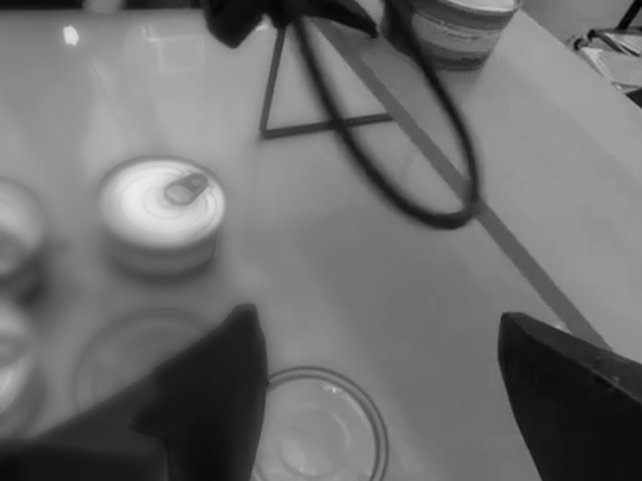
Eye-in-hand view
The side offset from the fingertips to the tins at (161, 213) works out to 5 inches to the left.
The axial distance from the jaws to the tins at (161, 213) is 9 inches.
